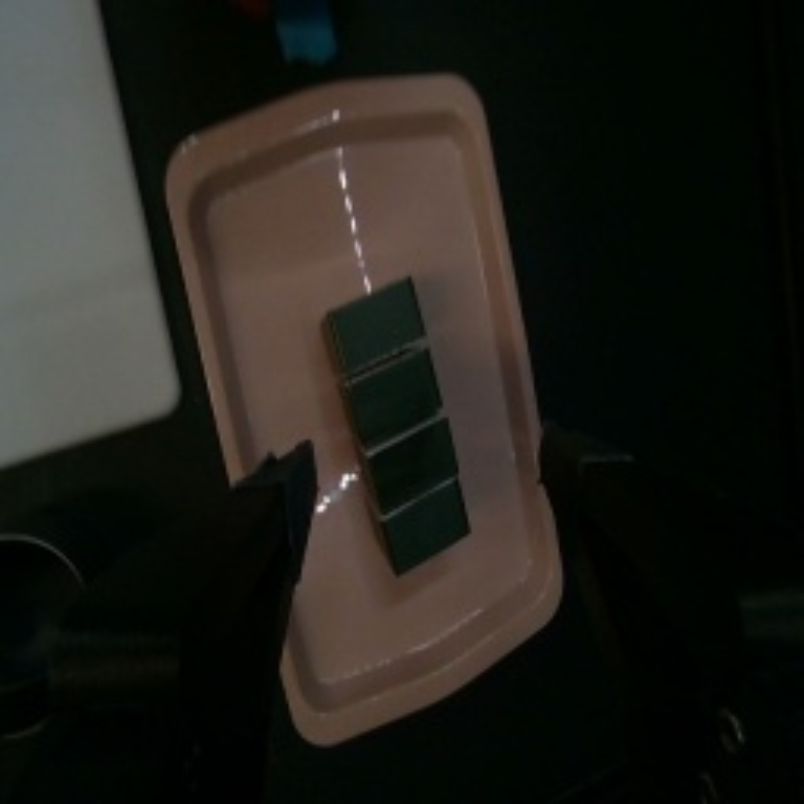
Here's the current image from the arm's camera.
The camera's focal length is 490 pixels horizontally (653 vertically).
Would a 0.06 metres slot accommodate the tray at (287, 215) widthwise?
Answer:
no
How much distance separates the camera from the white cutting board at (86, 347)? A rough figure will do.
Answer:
0.20 metres
